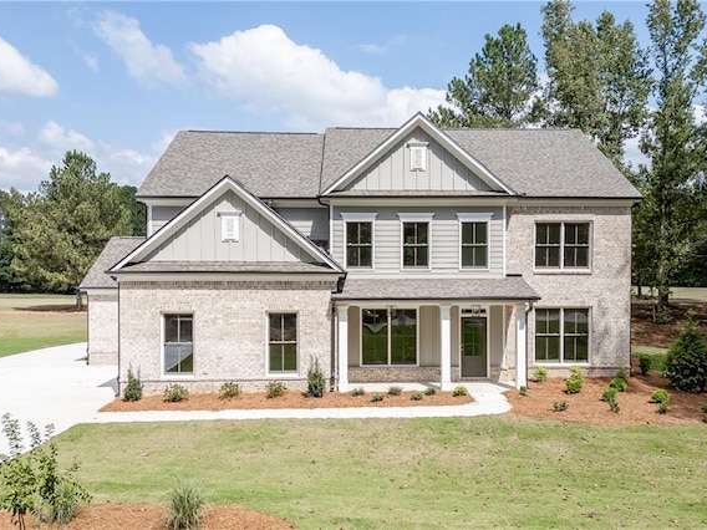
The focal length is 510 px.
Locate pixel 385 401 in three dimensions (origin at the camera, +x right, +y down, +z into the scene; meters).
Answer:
(1.02, 4.36, 16.38)

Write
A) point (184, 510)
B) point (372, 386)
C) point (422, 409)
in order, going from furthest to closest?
point (372, 386), point (422, 409), point (184, 510)

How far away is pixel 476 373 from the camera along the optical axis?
1943 centimetres

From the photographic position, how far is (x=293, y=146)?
23880mm

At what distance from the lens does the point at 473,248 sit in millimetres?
19227

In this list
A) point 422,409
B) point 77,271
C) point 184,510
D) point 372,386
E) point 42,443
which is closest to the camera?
point 184,510

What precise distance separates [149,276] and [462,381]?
38.6 feet

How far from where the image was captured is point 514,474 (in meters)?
10.7

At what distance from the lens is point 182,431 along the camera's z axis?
45.0 feet

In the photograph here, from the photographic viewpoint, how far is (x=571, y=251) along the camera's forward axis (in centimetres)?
2001

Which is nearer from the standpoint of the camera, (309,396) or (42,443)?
(42,443)

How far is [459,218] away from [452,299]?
3365 millimetres

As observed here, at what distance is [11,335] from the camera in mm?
35384

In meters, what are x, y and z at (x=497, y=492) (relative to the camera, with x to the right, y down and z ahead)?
(2.76, 4.36, 9.80)

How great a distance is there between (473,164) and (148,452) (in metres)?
13.9

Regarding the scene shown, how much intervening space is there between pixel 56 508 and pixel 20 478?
35.7 inches

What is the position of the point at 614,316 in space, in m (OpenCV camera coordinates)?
(10.25, 2.03, 20.02)

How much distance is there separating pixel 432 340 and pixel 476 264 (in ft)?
10.8

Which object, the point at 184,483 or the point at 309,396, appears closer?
the point at 184,483

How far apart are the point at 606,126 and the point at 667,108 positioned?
12.4 feet

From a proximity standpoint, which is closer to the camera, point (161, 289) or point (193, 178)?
point (161, 289)

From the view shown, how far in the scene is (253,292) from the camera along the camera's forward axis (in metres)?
17.4

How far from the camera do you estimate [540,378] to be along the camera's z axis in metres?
19.2
